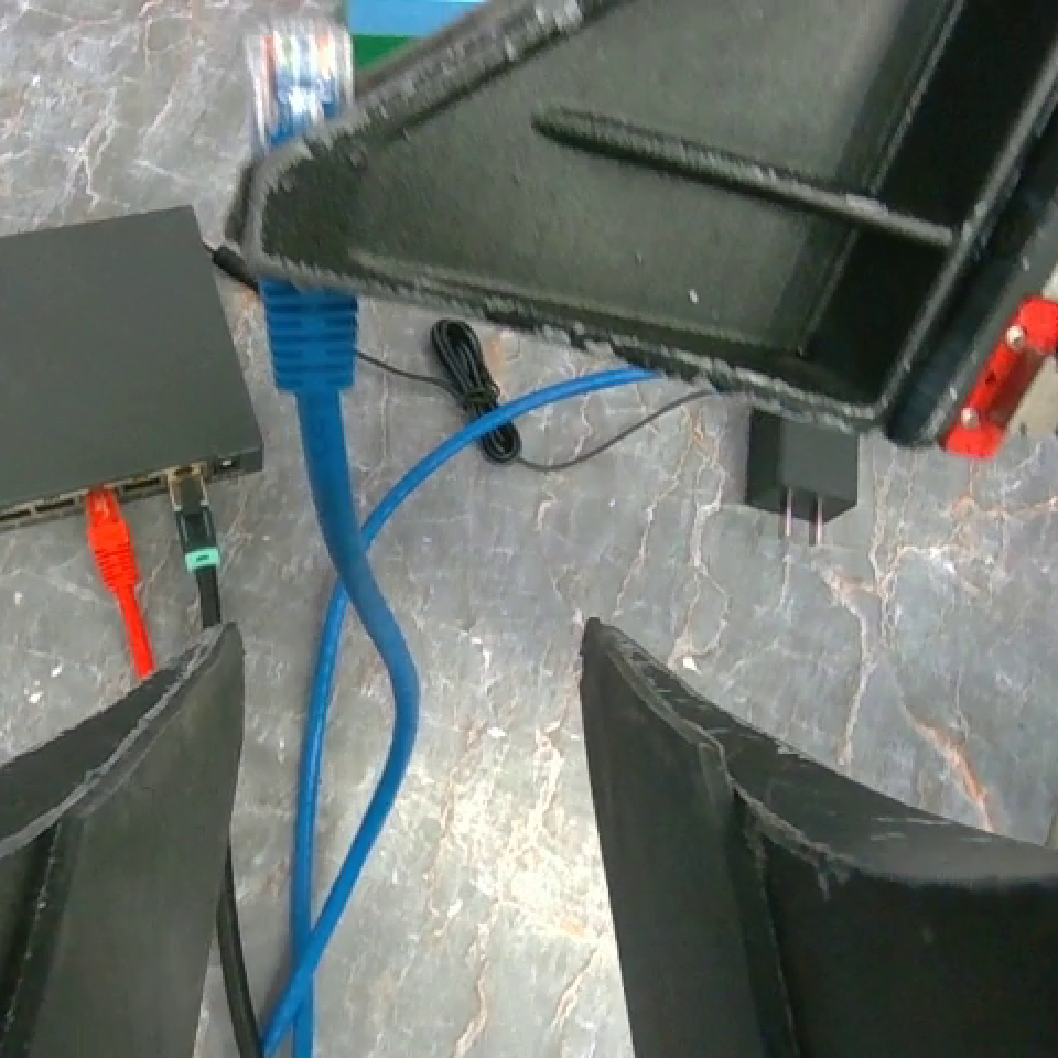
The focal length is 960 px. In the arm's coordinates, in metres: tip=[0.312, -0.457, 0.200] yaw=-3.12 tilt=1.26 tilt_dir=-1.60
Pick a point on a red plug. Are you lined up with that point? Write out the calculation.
Red plug: at (111, 538)
Where the gripper would land if lowered straight down: (341, 790)
Error right in the image: about -0.080 m
Error up in the image: about 0.078 m
Image right, in the arm's axes = (cos(yaw), sin(yaw)) = (cos(-3.12), sin(-3.12)) = (-1.000, -0.022)
Image up, in the arm's axes = (-sin(yaw), cos(yaw)) = (0.022, -1.000)
Move = error right * image right + error up * image up = -0.080 * (-1.000, -0.022) + 0.078 * (0.022, -1.000) = (0.082, -0.076) m
Target = tip + move = (0.312, -0.457) + (0.082, -0.076) = (0.394, -0.533) m
Distance to move = sqrt(0.082^2 + (-0.076)^2) = 0.112 m
Lined up (within 0.02 m)? 0.112 >= 0.02, so no
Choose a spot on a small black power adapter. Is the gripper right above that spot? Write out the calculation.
Small black power adapter: at (805, 457)
Where the gripper would land if lowered straight down: (341, 790)
Error right in the image: about 0.172 m
Error up in the image: about 0.122 m
Image right, in the arm's axes = (cos(yaw), sin(yaw)) = (cos(-3.12), sin(-3.12)) = (-1.000, -0.022)
Image up, in the arm's axes = (-sin(yaw), cos(yaw)) = (0.022, -1.000)
Move = error right * image right + error up * image up = 0.172 * (-1.000, -0.022) + 0.122 * (0.022, -1.000) = (-0.169, -0.126) m
Target = tip + move = (0.312, -0.457) + (-0.169, -0.126) = (0.143, -0.583) m
Distance to move = sqrt((-0.169)^2 + (-0.126)^2) = 0.211 m
Lined up (within 0.02 m)? 0.211 >= 0.02, so no
